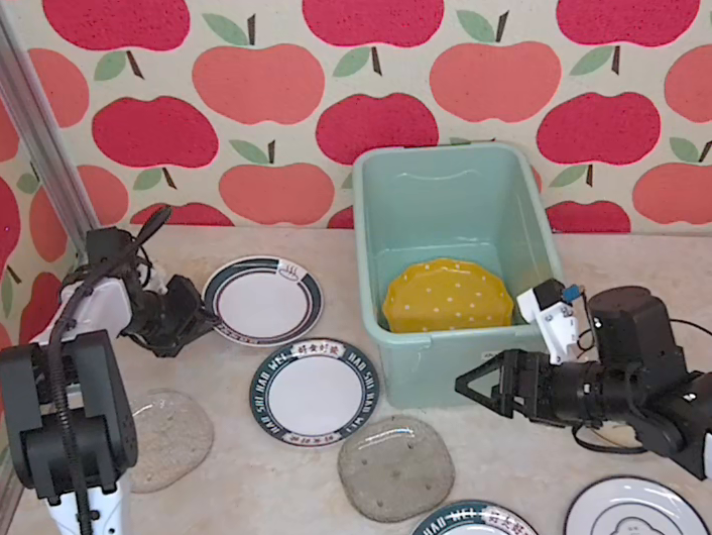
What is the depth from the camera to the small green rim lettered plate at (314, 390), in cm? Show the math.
Opposite edges: (250, 390), (379, 390)
Real size ≈ 18.1 cm
Size in the image = 379 − 250 = 129 px
Focal length ≈ 740 px
Distance from the camera = focal length × real size / size in the image = 740 × 18.1 / 129 = 103.8 cm
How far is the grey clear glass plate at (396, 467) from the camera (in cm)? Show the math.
Opposite edges: (339, 467), (453, 467)
Real size ≈ 14.9 cm
Size in the image = 453 − 339 = 114 px
Distance from the camera = focal length × real size / size in the image = 740 × 14.9 / 114 = 96.7 cm
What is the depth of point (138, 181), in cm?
118.8
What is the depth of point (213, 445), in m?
0.98
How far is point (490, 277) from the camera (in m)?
1.16
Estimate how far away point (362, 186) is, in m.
1.04
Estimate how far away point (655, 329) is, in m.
0.64
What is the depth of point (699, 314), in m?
1.14
